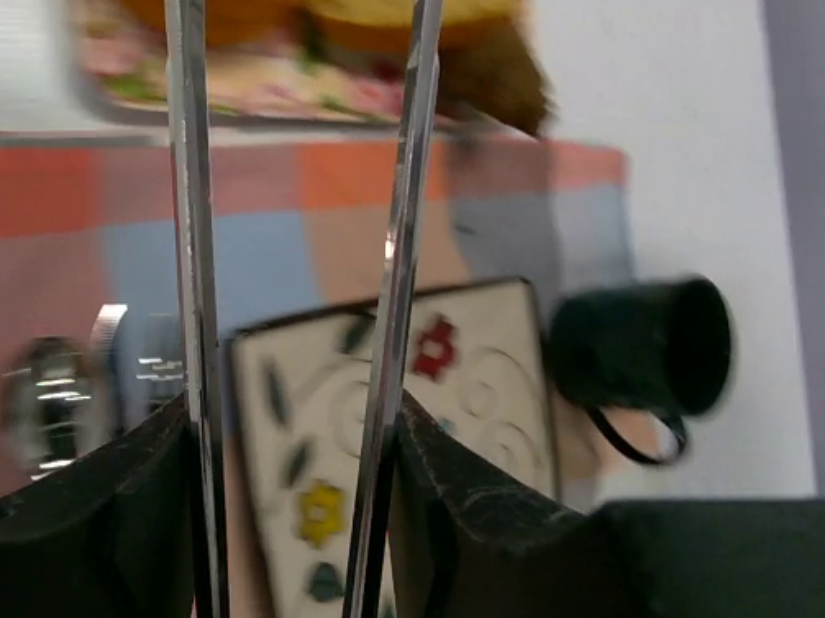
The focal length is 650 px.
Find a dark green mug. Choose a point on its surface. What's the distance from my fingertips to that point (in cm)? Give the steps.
Where the fingertips would meet: at (297, 400), depth ≈ 14.9 cm
Dark green mug: at (648, 346), depth ≈ 37.4 cm
Forward = object depth - fingertip depth = 37.4 - 14.9 = 22.5 cm
Right of the fingertips ≈ 19.7 cm
Down from the fingertips ≈ -0.6 cm
Total distance = √(forward² + right² + down²) = √(22.5² + 19.7² + (-0.6)²) = 29.9 cm
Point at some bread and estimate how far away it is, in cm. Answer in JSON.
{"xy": [363, 13], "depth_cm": 30.9}
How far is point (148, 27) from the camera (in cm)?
29.1
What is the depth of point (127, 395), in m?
0.280
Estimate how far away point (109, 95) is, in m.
0.279
